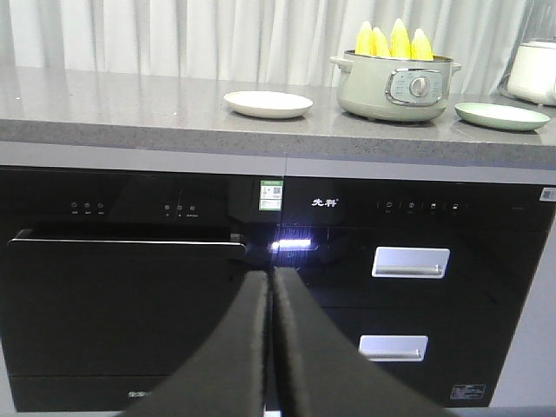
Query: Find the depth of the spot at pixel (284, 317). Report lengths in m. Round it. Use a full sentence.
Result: In this image, the depth of the spot at pixel (284, 317) is roughly 0.09 m.
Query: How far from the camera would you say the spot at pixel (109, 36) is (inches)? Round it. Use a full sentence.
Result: Relative to the camera, the spot at pixel (109, 36) sits at a depth of 52 in.
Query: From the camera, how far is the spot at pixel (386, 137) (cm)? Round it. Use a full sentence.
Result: The spot at pixel (386, 137) lies at roughly 82 cm from the camera.
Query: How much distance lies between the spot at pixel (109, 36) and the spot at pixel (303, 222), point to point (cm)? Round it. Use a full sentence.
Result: The distance from the spot at pixel (109, 36) to the spot at pixel (303, 222) is 89 cm.
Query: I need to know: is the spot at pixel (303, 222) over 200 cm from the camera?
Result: no
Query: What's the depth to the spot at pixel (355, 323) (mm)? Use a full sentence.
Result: The camera is separated from the spot at pixel (355, 323) by 1006 mm.
